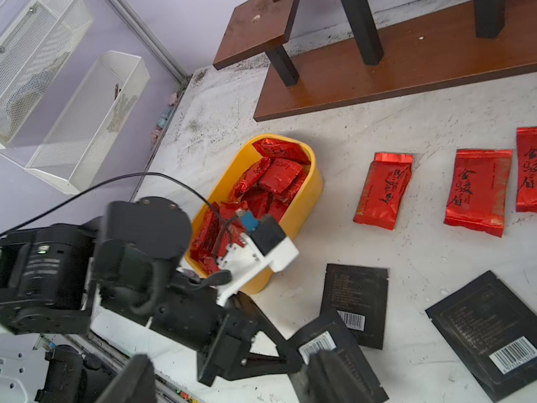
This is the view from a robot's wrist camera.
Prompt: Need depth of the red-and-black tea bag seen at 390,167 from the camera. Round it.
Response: Estimated at 45cm.

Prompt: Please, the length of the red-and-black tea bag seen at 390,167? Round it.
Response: About 10cm, I think.

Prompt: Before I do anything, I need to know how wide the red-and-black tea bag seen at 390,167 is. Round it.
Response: My estimate is 5cm.

